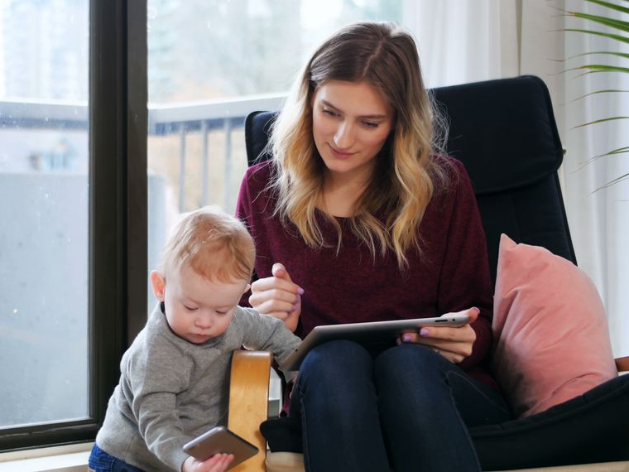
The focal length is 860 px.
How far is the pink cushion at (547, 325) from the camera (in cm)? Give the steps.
Opposite edges: (506, 235), (539, 412)
Actual span ≈ 31.1 cm
Span in the image = √((539 − 506)² + (412 − 235)²) = 180 px
Distance = focal length × actual span ÷ span in the image = 860 × 31.1 ÷ 180 = 148.6 cm
